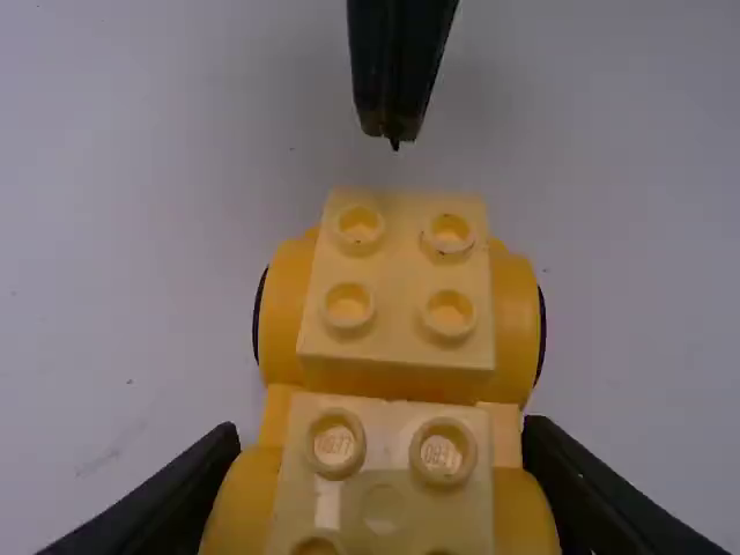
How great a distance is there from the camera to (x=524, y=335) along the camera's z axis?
8.7 cm

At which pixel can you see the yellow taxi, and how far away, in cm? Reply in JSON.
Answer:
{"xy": [399, 325], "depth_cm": 7.5}

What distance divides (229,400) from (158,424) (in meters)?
0.02

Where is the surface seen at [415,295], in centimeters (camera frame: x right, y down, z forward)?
(0.6, 0.2, 7.7)

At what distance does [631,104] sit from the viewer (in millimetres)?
174

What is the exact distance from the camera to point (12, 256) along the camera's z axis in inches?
4.95

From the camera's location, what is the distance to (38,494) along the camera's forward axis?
3.82 inches

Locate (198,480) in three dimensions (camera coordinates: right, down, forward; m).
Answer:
(-0.029, 0.032, 0.073)

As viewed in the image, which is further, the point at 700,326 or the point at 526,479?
the point at 700,326

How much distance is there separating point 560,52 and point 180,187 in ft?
0.53

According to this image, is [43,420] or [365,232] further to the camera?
[43,420]

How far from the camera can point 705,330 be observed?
0.13m

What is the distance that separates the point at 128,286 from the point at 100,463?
0.05 metres

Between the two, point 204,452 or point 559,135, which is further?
point 559,135

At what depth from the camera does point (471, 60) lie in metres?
0.18

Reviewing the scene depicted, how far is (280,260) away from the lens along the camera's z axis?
0.09m

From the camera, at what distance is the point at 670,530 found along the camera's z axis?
54mm

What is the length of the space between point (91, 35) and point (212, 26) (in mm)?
46
